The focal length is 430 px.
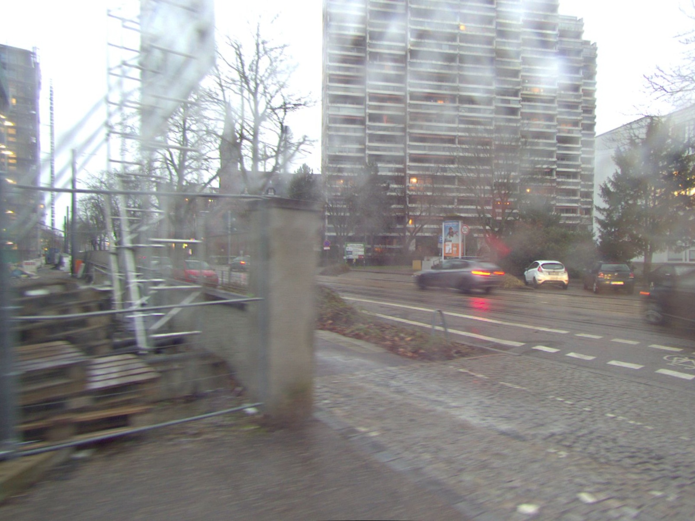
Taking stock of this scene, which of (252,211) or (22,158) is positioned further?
(22,158)

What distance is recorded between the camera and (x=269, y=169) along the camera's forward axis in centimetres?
1499

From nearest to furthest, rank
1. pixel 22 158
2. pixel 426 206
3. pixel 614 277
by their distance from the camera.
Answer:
pixel 614 277, pixel 426 206, pixel 22 158

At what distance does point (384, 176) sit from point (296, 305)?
5353 centimetres

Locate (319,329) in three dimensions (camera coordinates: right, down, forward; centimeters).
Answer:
(-62, 146, 948)

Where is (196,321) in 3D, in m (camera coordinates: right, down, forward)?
(-2.07, 0.81, 6.03)

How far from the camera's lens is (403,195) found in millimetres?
52134

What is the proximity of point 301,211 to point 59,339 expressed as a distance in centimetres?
5927

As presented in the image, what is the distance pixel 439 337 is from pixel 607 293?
600 inches

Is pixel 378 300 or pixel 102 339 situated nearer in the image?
pixel 102 339

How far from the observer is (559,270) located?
71.5 ft

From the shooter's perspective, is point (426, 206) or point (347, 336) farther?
point (426, 206)

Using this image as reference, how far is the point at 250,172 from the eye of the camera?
15.8 m

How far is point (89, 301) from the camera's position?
17.5ft

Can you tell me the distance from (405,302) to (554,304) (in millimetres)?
4849

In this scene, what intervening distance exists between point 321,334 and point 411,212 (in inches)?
1609

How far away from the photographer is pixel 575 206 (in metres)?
69.4

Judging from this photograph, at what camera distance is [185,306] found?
651cm

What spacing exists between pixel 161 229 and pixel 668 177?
2460 centimetres

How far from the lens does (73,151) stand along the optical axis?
19.5ft

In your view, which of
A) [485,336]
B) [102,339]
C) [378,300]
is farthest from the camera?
[378,300]

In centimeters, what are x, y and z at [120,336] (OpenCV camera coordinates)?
(-320, 104, 623)

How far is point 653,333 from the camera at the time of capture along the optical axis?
28.5 feet
